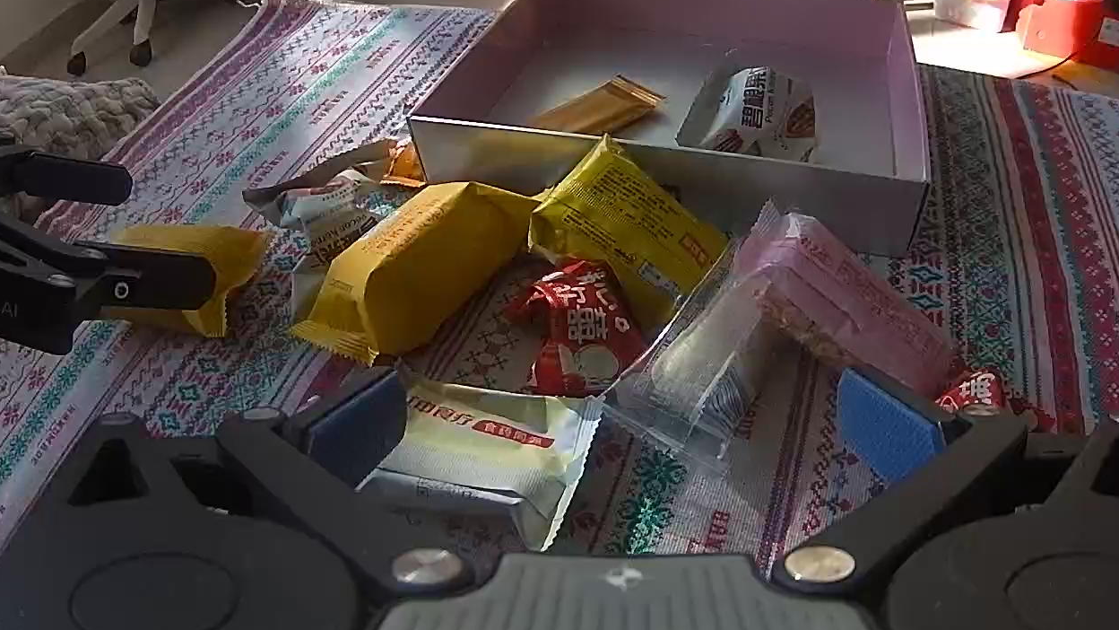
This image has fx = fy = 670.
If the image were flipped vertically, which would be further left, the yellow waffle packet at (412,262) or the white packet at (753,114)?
the yellow waffle packet
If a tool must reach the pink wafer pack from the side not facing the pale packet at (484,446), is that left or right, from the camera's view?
right
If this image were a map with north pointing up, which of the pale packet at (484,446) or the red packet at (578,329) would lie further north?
the red packet
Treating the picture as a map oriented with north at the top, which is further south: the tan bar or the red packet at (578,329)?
the red packet
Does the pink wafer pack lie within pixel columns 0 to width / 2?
no
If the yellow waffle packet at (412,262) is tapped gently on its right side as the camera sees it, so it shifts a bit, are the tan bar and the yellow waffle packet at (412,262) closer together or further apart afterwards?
further apart
